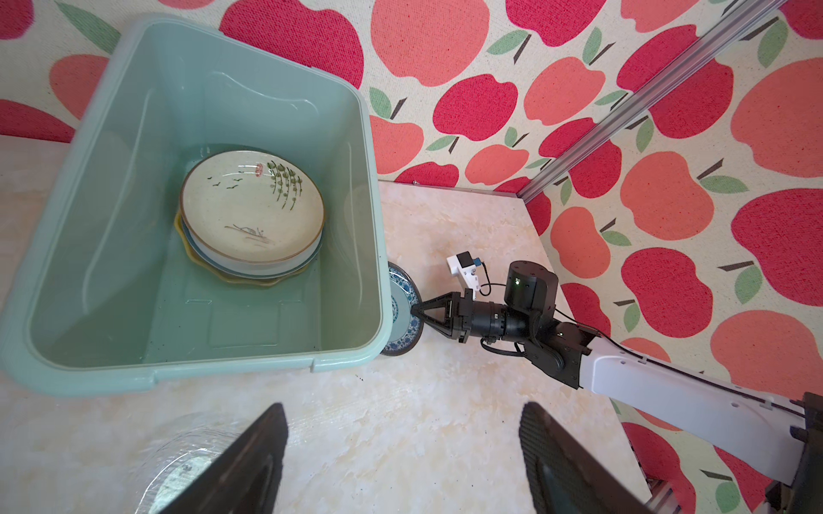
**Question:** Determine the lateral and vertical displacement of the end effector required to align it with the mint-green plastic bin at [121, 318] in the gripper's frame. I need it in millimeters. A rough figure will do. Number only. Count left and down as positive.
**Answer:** (268, 89)

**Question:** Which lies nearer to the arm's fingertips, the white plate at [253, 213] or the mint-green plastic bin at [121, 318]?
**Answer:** mint-green plastic bin

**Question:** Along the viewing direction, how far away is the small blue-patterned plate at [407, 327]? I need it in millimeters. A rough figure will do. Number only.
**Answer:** 497

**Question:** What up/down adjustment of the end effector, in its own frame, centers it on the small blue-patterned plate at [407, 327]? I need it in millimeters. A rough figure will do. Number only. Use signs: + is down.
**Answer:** 244

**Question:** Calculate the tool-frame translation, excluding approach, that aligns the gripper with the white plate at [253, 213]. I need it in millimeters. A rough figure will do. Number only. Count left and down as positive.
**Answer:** (216, 53)

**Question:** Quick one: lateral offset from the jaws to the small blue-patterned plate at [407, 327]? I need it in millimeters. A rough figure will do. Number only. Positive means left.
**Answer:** -9

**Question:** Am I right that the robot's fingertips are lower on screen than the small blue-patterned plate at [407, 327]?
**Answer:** yes

